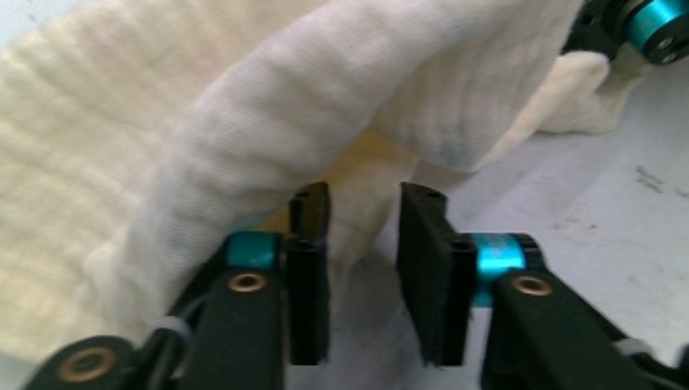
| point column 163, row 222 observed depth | 0.074m |
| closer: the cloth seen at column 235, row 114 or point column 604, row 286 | the cloth seen at column 235, row 114 |
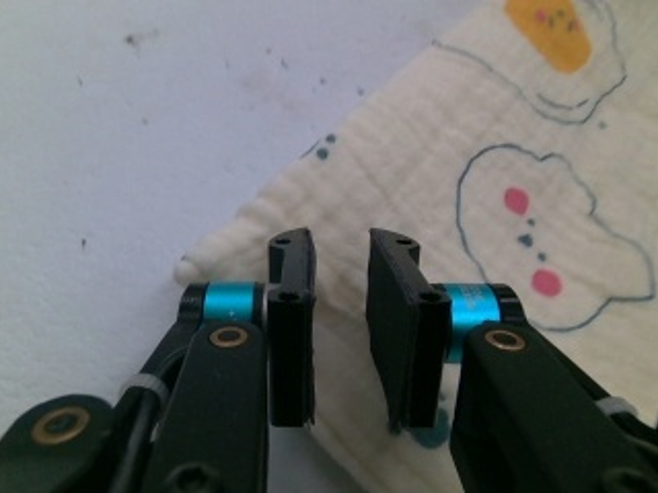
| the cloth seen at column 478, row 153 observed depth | 0.139m |
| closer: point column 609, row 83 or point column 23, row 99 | point column 23, row 99 |
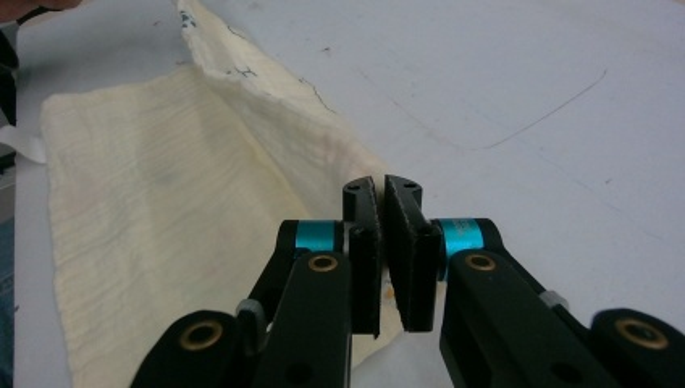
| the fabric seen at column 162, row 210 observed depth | 0.218m |
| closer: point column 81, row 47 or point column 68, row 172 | point column 68, row 172 |
